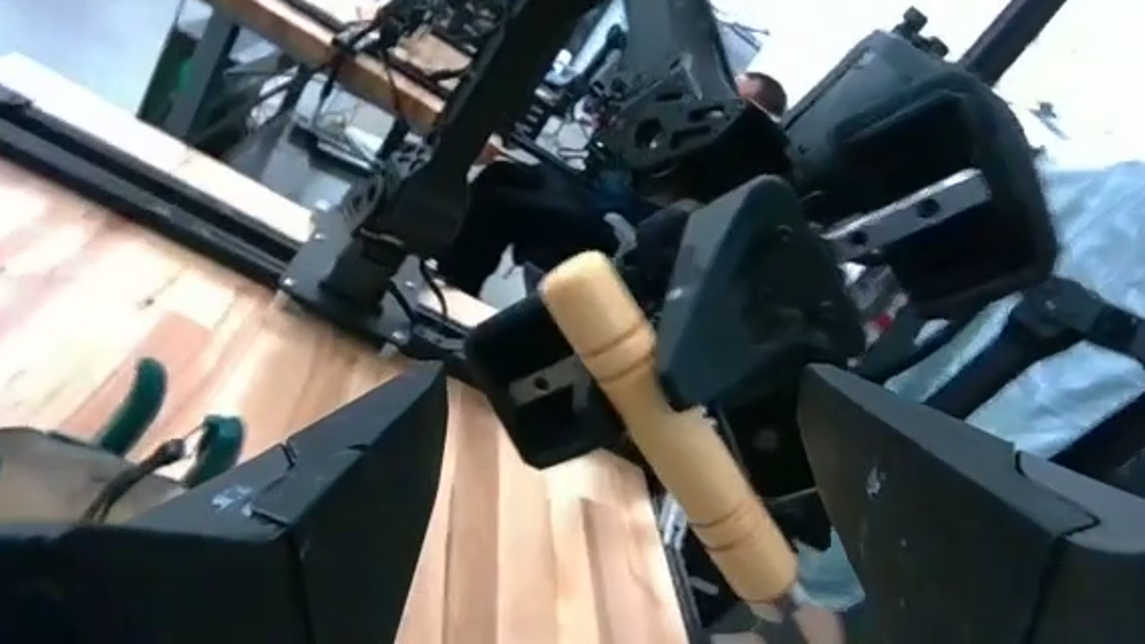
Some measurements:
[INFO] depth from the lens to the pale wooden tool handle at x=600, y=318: 15.2 cm
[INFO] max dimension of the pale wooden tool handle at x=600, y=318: 9.3 cm
